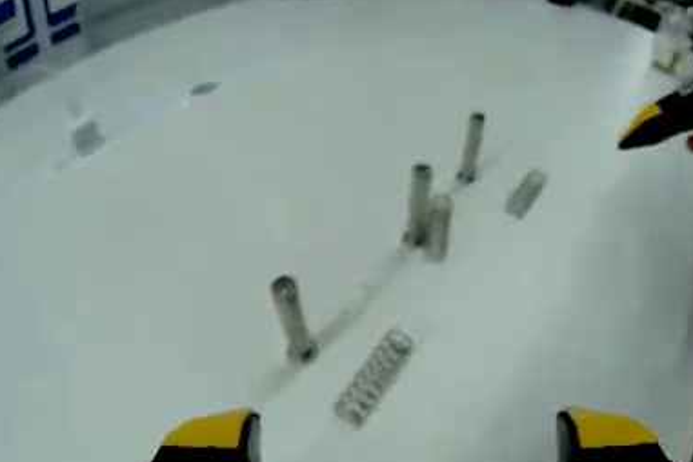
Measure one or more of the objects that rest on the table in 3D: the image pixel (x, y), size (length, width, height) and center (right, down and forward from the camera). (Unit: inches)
metal cylindrical pin: [301, 344], [0.5, 0.5, 2.3], [-1.0, 1.8, 7.0] in
metal cylindrical pin: [415, 233], [0.5, 0.5, 2.2], [1.8, -0.5, 9.3] in

